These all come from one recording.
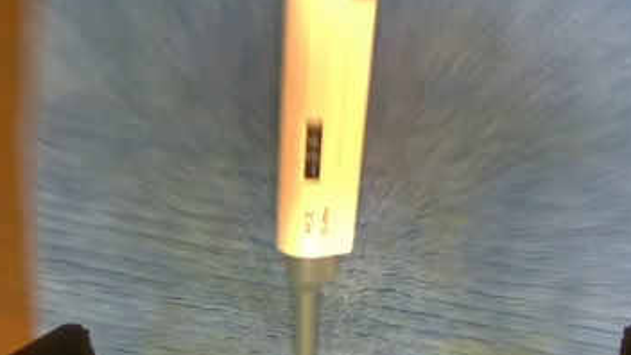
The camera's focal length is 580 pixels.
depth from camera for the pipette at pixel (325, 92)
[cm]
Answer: 22.6 cm
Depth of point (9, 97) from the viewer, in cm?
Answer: 27.2 cm
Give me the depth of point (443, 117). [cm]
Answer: 24.0 cm
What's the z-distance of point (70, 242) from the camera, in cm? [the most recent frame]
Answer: 28.7 cm
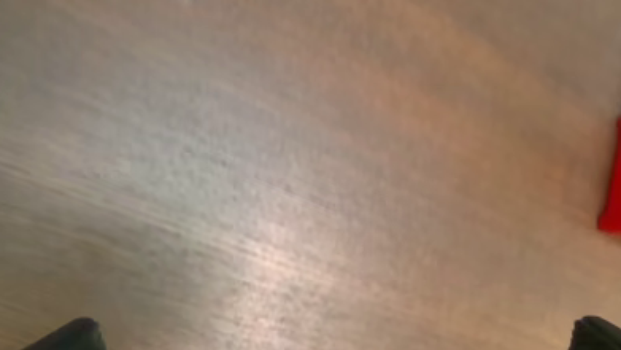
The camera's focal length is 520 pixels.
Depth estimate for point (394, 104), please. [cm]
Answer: 28.8 cm
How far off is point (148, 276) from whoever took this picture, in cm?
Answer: 23.2 cm
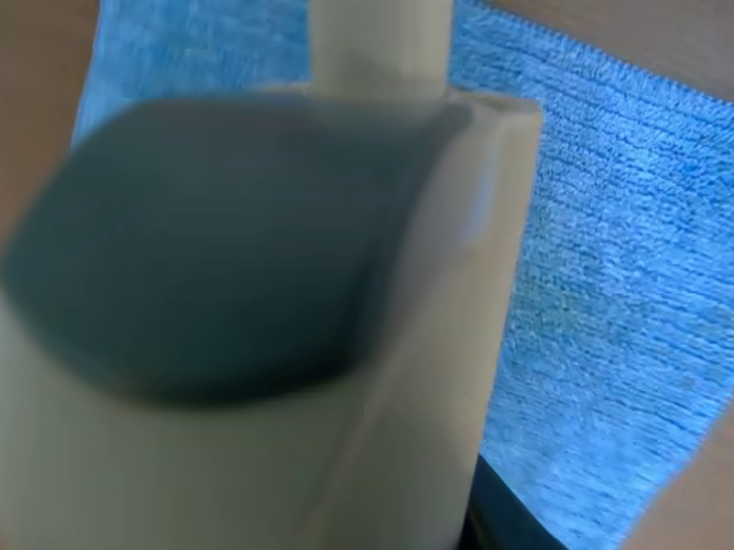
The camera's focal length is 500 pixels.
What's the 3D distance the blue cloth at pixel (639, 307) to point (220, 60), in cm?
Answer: 19.5 cm
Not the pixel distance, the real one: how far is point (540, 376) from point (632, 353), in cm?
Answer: 3.8 cm
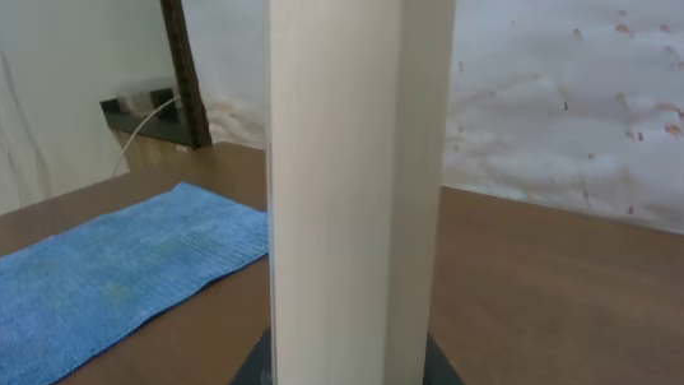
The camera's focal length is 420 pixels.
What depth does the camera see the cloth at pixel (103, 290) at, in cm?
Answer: 42.0 cm
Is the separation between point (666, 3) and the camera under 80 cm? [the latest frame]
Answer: yes
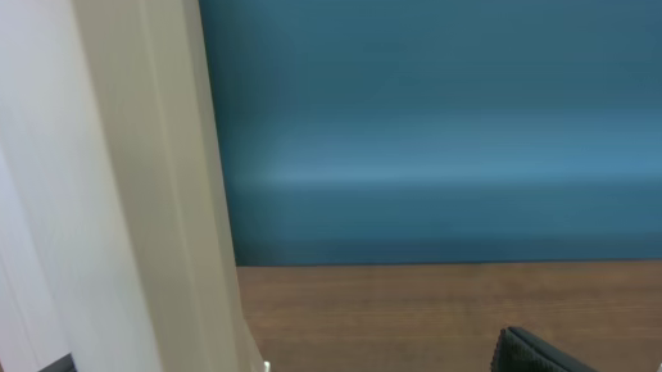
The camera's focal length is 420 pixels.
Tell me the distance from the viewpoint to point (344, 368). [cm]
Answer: 30.0 cm
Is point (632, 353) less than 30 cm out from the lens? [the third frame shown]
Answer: yes
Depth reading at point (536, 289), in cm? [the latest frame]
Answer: 35.7 cm
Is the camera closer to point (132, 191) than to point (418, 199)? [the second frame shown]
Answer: yes
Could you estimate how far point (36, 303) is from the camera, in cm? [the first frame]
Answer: 30.0 cm
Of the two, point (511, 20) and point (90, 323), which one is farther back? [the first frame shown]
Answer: point (90, 323)
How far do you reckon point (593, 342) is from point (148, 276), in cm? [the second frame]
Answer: 19.1 cm
